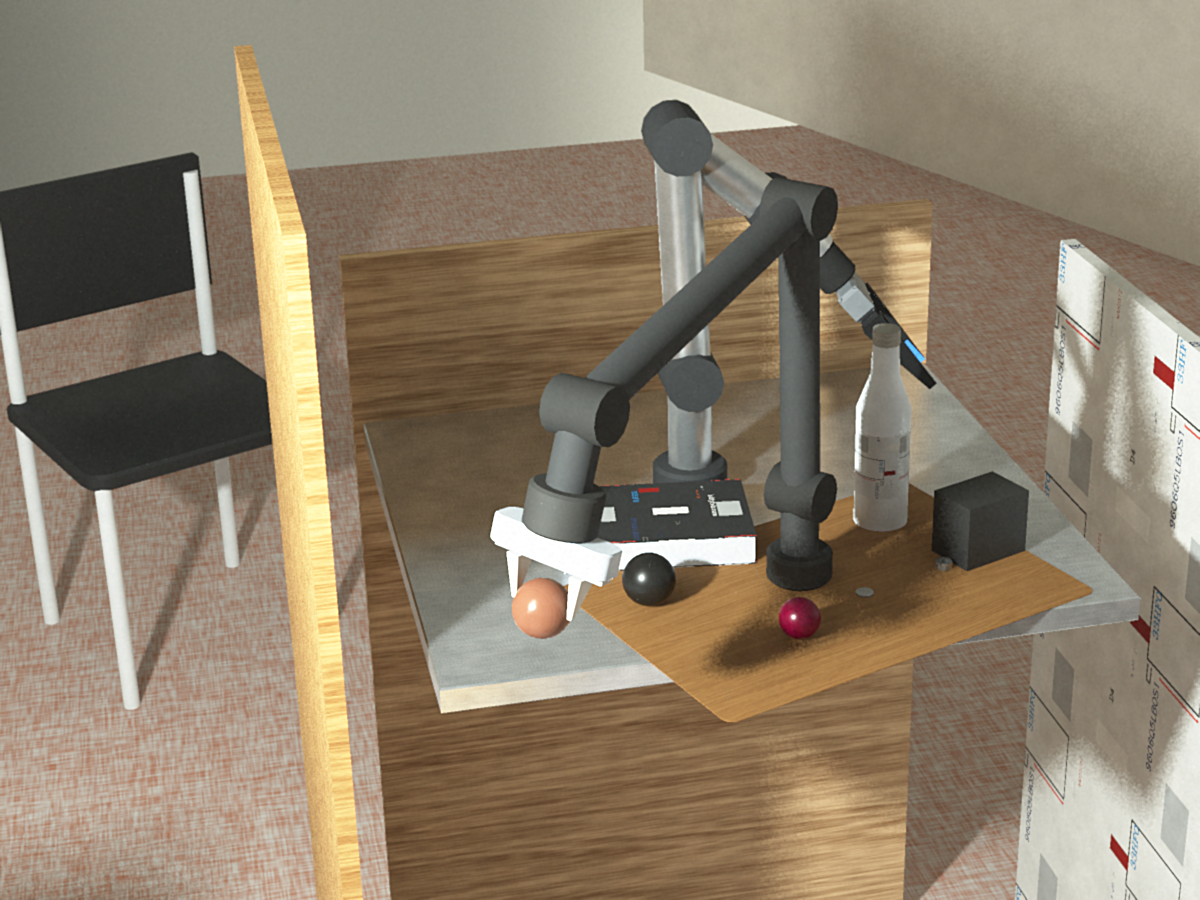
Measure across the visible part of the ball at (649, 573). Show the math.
Physical size ≈ 5.5 cm
Opposite edges: (649, 552), (649, 605)
Apparent size = 605 − 552 = 53 px
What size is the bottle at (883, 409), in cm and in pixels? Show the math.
Physical size ≈ 23.8 cm
Opposite edges: (880, 530), (886, 323)
Apparent size = √((886 − 880)² + (530 − 323)²) = 207 px
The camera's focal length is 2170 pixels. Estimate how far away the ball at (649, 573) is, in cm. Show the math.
Depth = focal length × physical size ÷ apparent size = 2170 × 5.5 ÷ 53 = 225.2 cm
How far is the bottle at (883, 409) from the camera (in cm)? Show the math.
Depth = focal length × physical size ÷ apparent size = 2170 × 23.8 ÷ 207 = 249.5 cm
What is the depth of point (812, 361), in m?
2.19
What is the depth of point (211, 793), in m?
3.61
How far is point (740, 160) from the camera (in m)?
2.38
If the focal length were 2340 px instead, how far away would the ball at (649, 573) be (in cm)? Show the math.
Depth = focal length × physical size ÷ apparent size = 2340 × 5.5 ÷ 53 = 242.8 cm
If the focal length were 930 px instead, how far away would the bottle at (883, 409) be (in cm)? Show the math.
Depth = focal length × physical size ÷ apparent size = 930 × 23.8 ÷ 207 = 106.9 cm
